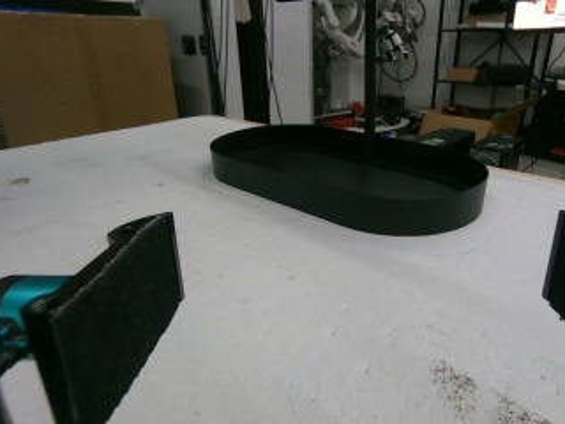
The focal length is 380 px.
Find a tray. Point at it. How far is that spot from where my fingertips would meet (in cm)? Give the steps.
Where the fingertips would meet: at (350, 241), depth ~ 11.2 cm
Tray: at (403, 188), depth ~ 35.7 cm
Ahead = object depth - fingertip depth = 35.7 - 11.2 = 24.5 cm
Right of the fingertips ~ 6.9 cm
Down from the fingertips ~ -3.1 cm
Total distance = sqrt(ahead**2 + right**2 + down**2) = sqrt(24.5**2 + 6.9**2 + (-3.1)**2) = 25.6 cm
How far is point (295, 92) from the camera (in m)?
2.017
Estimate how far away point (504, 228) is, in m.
0.284
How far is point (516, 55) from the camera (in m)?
2.393
